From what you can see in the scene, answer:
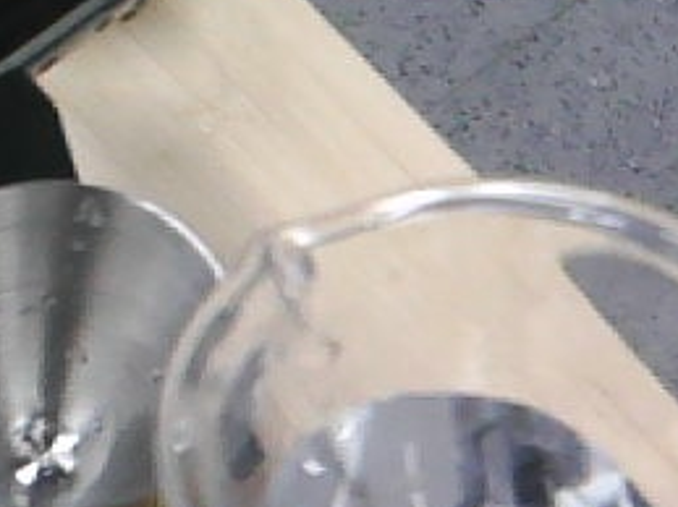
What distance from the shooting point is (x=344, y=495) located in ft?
0.452

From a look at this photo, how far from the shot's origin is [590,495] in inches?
5.29

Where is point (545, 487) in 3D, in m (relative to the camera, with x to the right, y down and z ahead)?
(0.022, 0.025, 0.135)

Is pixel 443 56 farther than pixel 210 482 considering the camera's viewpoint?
Yes

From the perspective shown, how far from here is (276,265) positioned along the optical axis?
0.160 meters

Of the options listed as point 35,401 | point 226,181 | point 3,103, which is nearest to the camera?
point 35,401

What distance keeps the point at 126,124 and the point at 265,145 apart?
0.036 metres

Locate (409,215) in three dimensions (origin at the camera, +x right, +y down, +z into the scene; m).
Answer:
(0.009, -0.005, 0.163)

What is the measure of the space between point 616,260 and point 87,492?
0.073 m

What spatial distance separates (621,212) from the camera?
15.8cm

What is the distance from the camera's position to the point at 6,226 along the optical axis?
0.176 meters

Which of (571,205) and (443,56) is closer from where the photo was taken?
(571,205)

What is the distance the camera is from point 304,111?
354 millimetres

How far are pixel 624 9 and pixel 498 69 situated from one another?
0.189ft

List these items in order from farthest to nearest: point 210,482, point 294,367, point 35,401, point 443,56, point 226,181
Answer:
1. point 443,56
2. point 226,181
3. point 35,401
4. point 294,367
5. point 210,482

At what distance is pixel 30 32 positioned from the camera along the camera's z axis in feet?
0.758

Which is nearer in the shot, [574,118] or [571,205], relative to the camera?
[571,205]

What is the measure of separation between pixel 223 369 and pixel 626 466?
0.156ft

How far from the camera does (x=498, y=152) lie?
0.387 meters

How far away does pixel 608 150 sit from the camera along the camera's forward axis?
0.399 m

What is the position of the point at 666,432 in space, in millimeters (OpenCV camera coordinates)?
(36, 20, 139)

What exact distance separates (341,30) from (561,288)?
250 millimetres

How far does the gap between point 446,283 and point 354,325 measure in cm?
1.2
